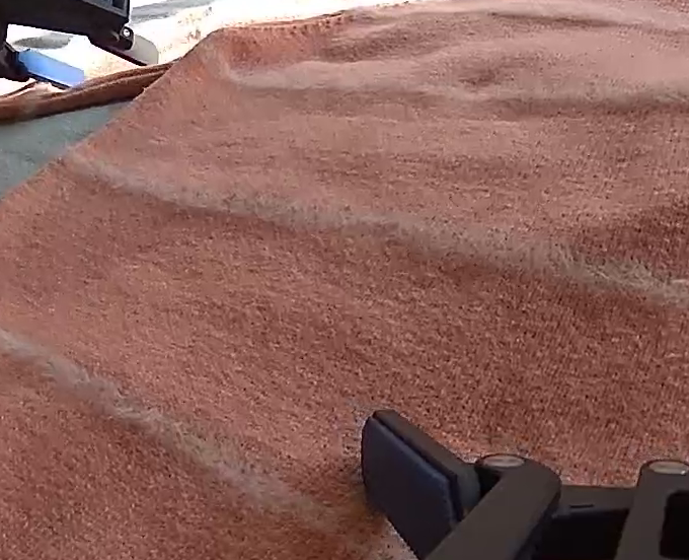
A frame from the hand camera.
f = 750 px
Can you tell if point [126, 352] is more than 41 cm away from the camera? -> No.
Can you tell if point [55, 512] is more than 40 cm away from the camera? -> No.
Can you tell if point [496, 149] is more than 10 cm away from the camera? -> Yes.
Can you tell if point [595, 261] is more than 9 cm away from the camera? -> Yes.
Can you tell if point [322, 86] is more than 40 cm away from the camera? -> No.
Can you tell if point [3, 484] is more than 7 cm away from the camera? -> Yes.
